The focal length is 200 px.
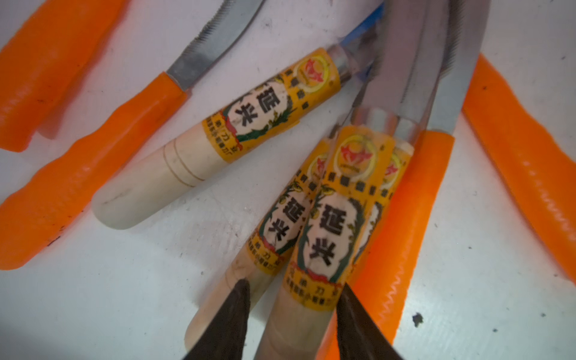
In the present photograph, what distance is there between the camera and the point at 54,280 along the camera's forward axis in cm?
12.9

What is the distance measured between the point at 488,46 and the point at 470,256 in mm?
100

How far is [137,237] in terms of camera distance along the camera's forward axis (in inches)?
4.80

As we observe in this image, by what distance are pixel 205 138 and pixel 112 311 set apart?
128 mm

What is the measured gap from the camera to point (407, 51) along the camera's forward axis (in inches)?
3.47

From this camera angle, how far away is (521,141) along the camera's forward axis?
9.2 cm

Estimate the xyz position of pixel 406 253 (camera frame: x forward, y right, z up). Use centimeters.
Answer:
(9.4, 5.5, -3.3)

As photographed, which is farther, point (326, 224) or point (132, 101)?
point (132, 101)

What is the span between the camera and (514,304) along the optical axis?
0.110m

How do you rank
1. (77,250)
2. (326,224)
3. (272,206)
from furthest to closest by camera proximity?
(77,250)
(272,206)
(326,224)

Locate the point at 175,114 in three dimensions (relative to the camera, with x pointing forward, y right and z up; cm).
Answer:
(11.2, -6.2, 3.3)

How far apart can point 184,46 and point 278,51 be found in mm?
51

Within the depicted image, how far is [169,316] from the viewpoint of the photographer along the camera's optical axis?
127 millimetres

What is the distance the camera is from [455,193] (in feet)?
0.346

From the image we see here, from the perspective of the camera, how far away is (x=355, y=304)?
0.249ft

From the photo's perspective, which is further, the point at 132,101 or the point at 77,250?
the point at 77,250

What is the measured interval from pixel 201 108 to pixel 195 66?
0.068ft

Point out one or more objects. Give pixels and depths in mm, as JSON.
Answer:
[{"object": "topmost wooden-handled sickle", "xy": [315, 249], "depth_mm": 77}]
